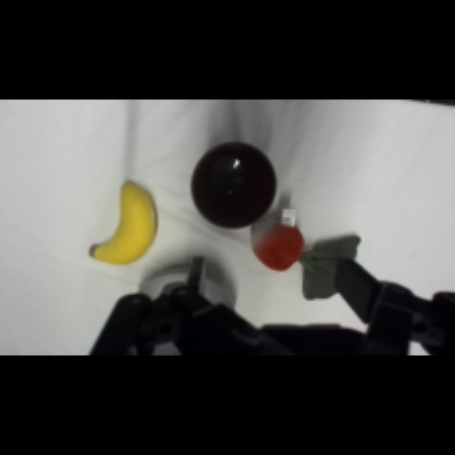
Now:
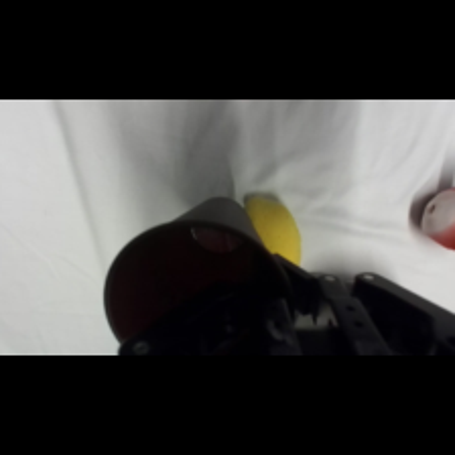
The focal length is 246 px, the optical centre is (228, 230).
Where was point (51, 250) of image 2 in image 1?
out of view
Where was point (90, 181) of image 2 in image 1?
[12, 139]
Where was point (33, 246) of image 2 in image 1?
out of view
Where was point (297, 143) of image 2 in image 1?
[170, 155]
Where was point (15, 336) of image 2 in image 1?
out of view
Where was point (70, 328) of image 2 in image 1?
out of view
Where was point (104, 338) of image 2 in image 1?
out of view
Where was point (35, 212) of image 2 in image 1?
out of view
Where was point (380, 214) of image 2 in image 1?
hidden
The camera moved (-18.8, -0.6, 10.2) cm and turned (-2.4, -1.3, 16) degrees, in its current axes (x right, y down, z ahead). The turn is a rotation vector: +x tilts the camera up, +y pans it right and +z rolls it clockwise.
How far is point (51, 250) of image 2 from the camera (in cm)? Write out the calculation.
Match in image 1: out of view, so can't triangulate
Estimated depth ≈ 27.9 cm
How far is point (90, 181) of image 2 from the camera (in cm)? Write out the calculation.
Match in image 1: (12, 139)
Lens distortion: small
Corrected for the turn = (12, 139) rotated by (2.4, 1.3, -16) degrees = (2, 191)
Disparity in x = 2 - 90 = -88 px
Pixels from centre = 2 - 228 = -226 px
Depth = (focal length · move right - pixels from centre · move ahead) / disparity = (246 · (-18.8) - (-226) · 10.2) / (-88) = (-4624.8 - (-2305.2)) / (-88) = -2319.6 / (-88) = 26.4 cm
